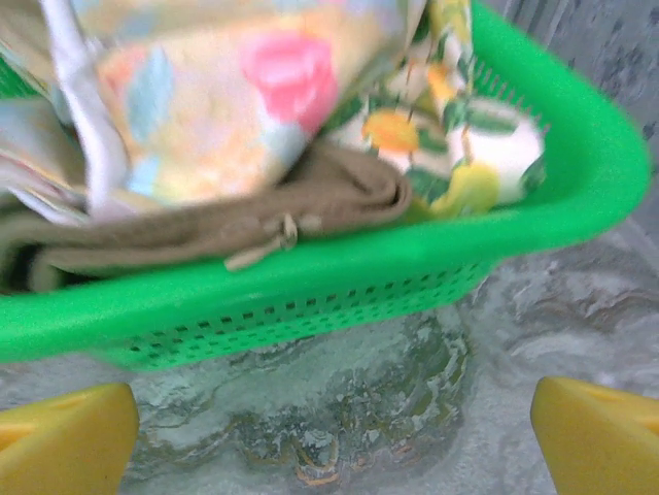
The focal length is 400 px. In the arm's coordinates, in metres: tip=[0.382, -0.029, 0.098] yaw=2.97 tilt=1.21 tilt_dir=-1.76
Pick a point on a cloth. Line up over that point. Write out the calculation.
Cloth: pixel (340, 191)
Going straight down, the gripper lands at: (325, 489)
Gap right in the image ~ 0.001 m
Gap up in the image ~ 0.050 m
Image right, in the arm's axes = (cos(yaw), sin(yaw)) = (cos(2.97), sin(2.97)) = (-0.985, 0.171)
Image up, in the arm's axes = (-sin(yaw), cos(yaw)) = (-0.171, -0.985)
Move = gap right * image right + gap up * image up = 0.001 * (-0.985, 0.171) + 0.050 * (-0.171, -0.985) = (-0.010, -0.049) m
New position = tip + move = (0.382, -0.029) + (-0.010, -0.049) = (0.372, -0.078) m
Distance to move = sqrt((-0.010)**2 + (-0.049)**2) = 0.050 m
Already lined up (within 0.02 m)? 0.050 >= 0.02, so no
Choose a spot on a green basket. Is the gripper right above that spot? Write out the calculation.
Green basket: pixel (177, 315)
Going straight down, the gripper lands at: (325, 489)
Gap right in the image ~ -0.037 m
Gap up in the image ~ 0.015 m
Image right, in the arm's axes = (cos(yaw), sin(yaw)) = (cos(2.97), sin(2.97)) = (-0.985, 0.171)
Image up, in the arm's axes = (-sin(yaw), cos(yaw)) = (-0.171, -0.985)
Move = gap right * image right + gap up * image up = -0.037 * (-0.985, 0.171) + 0.015 * (-0.171, -0.985) = (0.034, -0.021) m
New position = tip + move = (0.382, -0.029) + (0.034, -0.021) = (0.416, -0.050) m
Distance to move = sqrt(0.034**2 + (-0.021)**2) = 0.040 m
Lined up (within 0.02 m)? 0.040 >= 0.02, so no
